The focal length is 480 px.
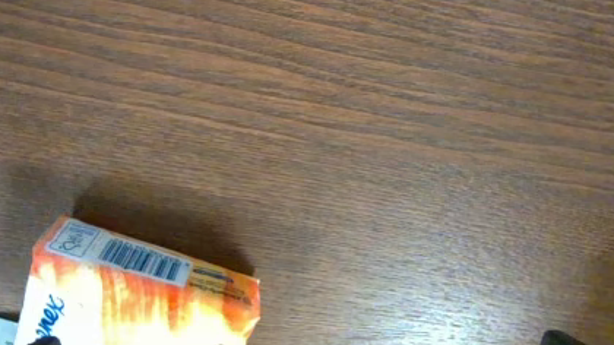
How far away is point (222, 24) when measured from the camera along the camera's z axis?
153 mm

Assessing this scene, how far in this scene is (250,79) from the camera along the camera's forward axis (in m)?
0.159

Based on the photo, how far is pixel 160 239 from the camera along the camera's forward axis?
0.176 metres

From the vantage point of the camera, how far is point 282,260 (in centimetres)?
18.1

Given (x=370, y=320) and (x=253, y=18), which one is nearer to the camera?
(x=253, y=18)

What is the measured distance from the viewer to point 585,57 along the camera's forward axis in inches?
6.40

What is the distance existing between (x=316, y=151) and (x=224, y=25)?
5.2 centimetres

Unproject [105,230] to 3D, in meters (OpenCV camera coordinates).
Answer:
(-0.072, 0.021, 0.169)

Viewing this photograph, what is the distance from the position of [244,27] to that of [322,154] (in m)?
0.050

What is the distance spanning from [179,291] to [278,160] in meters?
0.056

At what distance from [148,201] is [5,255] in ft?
0.195

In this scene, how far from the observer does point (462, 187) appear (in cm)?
17.5

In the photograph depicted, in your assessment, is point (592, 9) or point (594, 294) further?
point (594, 294)

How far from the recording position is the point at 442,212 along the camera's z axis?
17.8 cm

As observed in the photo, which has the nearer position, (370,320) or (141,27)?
(141,27)

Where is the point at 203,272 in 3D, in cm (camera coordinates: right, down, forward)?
(-3.6, 3.6, 16.7)

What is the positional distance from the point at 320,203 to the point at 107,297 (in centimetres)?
7.8

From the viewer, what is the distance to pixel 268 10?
153 millimetres

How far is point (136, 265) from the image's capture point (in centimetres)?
15.7

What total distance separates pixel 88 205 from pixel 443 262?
0.443ft

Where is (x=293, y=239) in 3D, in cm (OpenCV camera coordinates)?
(-0.5, 2.5, 17.8)
